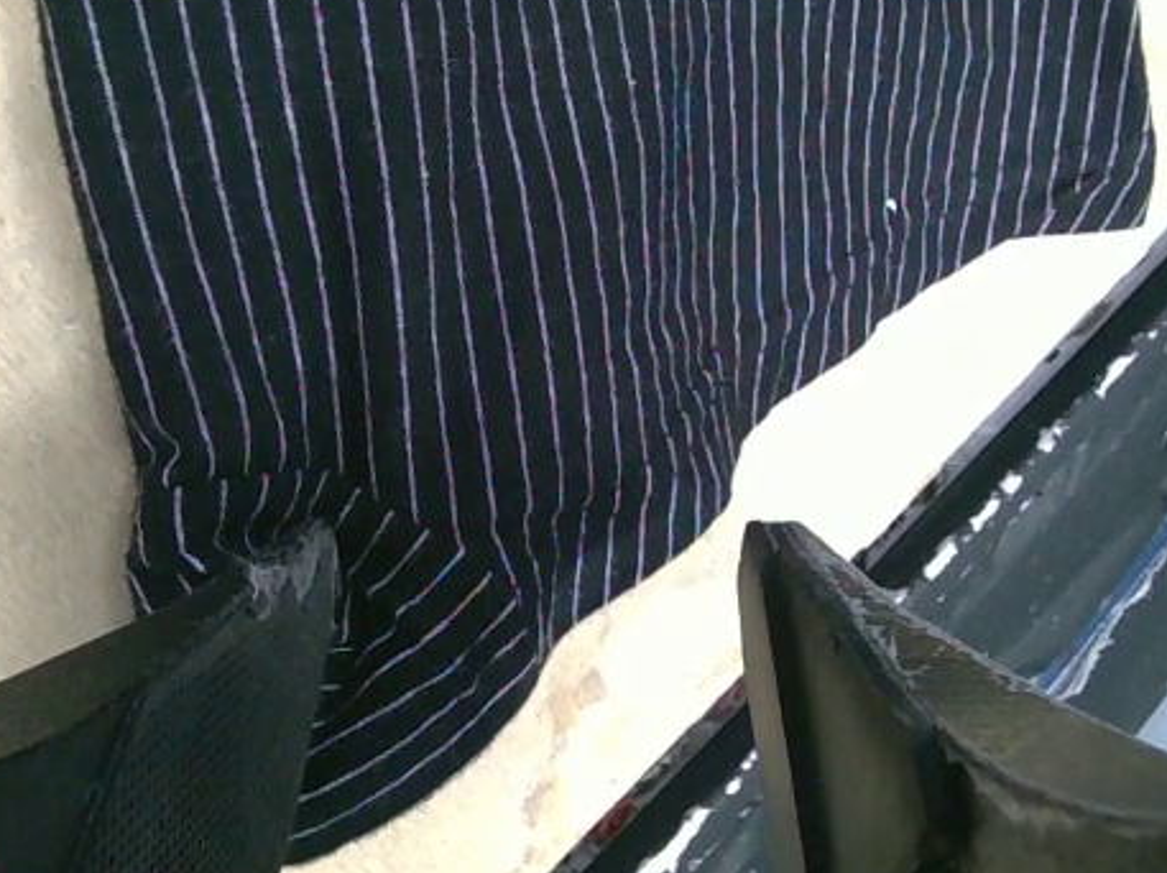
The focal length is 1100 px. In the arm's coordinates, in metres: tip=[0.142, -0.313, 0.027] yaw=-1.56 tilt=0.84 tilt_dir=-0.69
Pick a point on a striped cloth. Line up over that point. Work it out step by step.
Striped cloth: at (588, 44)
Spot straight below the gripper: (487, 503)
Error right in the image: about 0.017 m
Error up in the image: about 0.067 m
Image right, in the arm's axes = (cos(yaw), sin(yaw)) = (cos(-1.56), sin(-1.56)) = (0.011, -1.000)
Image up, in the arm's axes = (-sin(yaw), cos(yaw)) = (1.000, 0.011)
Move = error right * image right + error up * image up = 0.017 * (0.011, -1.000) + 0.067 * (1.000, 0.011) = (0.067, -0.016) m
New position = tip + move = (0.142, -0.313) + (0.067, -0.016) = (0.209, -0.329) m
Length of the move = sqrt(0.067^2 + (-0.016)^2) = 0.069 m
Lined up to begin with (within 0.02 m)? 0.069 >= 0.02, so no
